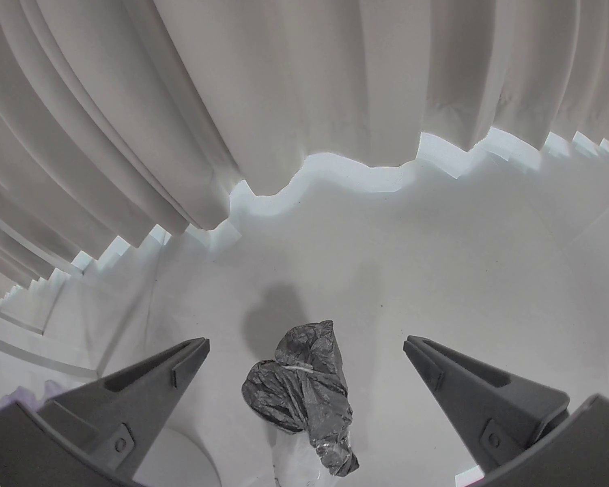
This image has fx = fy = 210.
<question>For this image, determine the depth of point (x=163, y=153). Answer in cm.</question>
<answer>25.1 cm</answer>
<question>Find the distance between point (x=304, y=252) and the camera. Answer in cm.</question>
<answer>35.0 cm</answer>
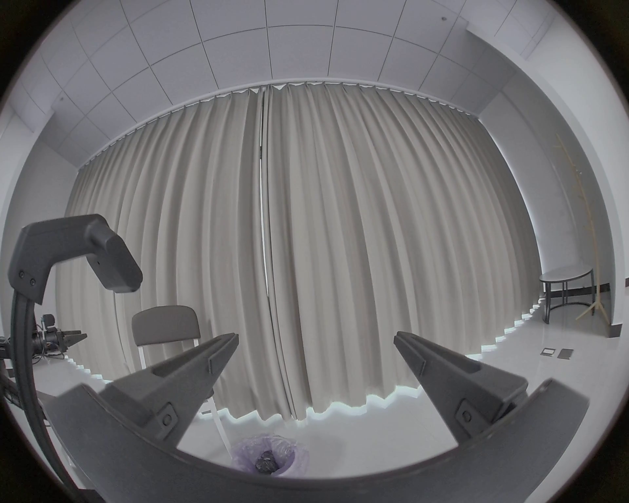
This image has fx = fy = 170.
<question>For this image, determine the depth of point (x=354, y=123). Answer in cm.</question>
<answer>124.3 cm</answer>
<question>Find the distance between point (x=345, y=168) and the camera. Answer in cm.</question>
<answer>112.1 cm</answer>
